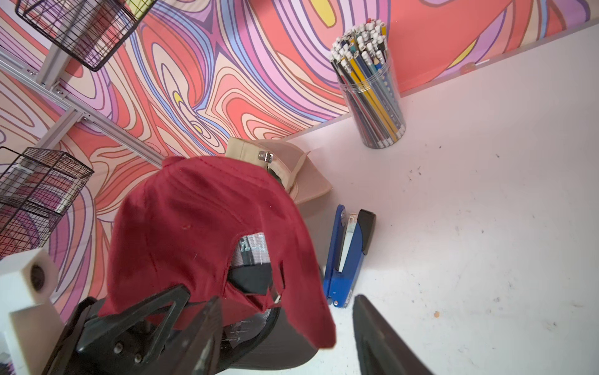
- the blue stapler physical width: 5 cm
